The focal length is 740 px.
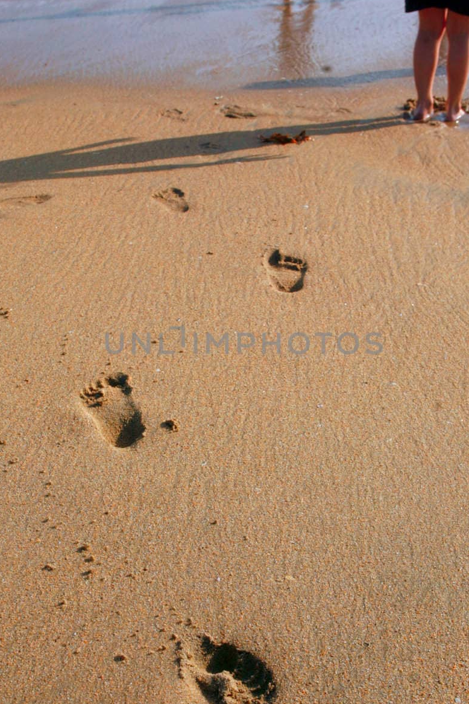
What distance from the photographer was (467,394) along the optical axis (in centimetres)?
242

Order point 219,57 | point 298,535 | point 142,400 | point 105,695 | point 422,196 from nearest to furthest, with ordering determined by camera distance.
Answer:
point 105,695
point 298,535
point 142,400
point 422,196
point 219,57

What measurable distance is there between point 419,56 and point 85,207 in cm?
204

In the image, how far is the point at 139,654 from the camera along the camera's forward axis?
1763mm

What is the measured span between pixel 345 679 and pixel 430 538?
463mm

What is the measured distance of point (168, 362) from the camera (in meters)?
2.61

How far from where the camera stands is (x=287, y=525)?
2040 mm

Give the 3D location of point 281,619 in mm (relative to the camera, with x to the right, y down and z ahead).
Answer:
(116, 653, 1820)

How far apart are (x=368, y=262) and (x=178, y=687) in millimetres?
1887

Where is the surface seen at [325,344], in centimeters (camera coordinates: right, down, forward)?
(33, -3, 266)

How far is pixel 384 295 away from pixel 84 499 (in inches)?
55.5

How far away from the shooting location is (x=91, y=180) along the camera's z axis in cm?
377

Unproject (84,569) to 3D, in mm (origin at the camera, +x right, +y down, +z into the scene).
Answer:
(-391, 566, 1946)

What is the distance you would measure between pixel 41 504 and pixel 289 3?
5.94 metres

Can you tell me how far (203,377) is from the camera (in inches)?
100

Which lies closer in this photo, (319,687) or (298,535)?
(319,687)

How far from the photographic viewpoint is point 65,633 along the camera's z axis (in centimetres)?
181

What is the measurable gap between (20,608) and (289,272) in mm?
1695

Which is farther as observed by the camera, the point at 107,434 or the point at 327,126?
the point at 327,126

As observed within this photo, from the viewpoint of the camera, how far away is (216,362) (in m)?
2.61

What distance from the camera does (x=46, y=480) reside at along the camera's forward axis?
7.16ft

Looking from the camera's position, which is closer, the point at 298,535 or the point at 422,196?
the point at 298,535

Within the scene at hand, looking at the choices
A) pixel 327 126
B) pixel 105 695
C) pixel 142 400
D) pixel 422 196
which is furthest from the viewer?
pixel 327 126
